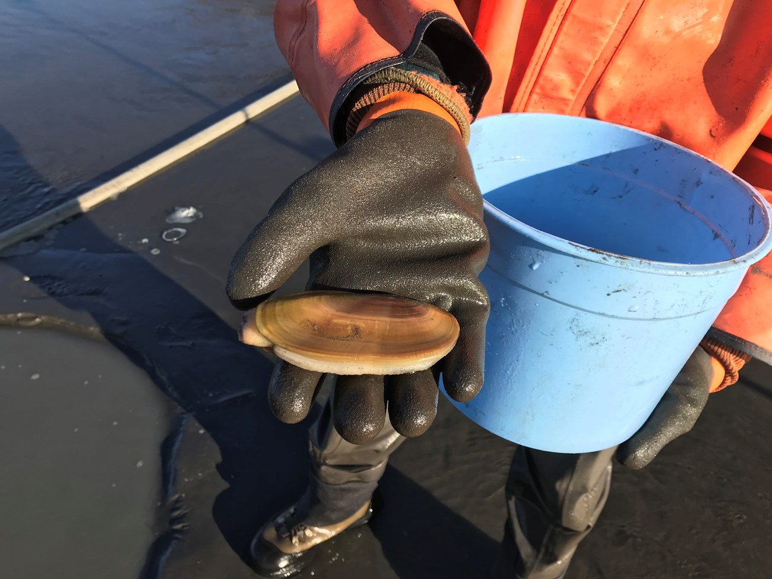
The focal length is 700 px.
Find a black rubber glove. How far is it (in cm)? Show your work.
Location: (385, 249)
Endpoints: (357, 442), (396, 113)
Span in the image = sqrt((396 - 357)^2 + (442 - 113)^2) = 331 px
Actual span ≈ 19.6 cm
Distance = focal length * actual span / span in the image = 700 * 19.6 / 331 = 41.5 cm
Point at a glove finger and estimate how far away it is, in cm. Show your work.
Location: (275, 249)
Endpoints: (234, 304), (308, 203)
Span in the image = sqrt((308 - 234)^2 + (304 - 203)^2) = 125 px
Actual span ≈ 6.9 cm
Distance = focal length * actual span / span in the image = 700 * 6.9 / 125 = 38.6 cm
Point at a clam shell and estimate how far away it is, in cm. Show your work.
Location: (357, 332)
Endpoints: (256, 325), (457, 339)
Span in the image = sqrt((457 - 256)^2 + (339 - 325)^2) = 201 px
Actual span ≈ 10.9 cm
Distance = focal length * actual span / span in the image = 700 * 10.9 / 201 = 38.0 cm
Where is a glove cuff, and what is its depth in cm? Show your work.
Location: (409, 86)
Endpoints: (361, 94), (465, 100)
Span in the image = sqrt((465 - 361)^2 + (100 - 94)^2) = 104 px
Actual span ≈ 7.0 cm
Distance = focal length * actual span / span in the image = 700 * 7.0 / 104 = 47.1 cm
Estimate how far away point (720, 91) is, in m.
0.50
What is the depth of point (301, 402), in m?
0.39
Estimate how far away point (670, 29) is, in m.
0.49
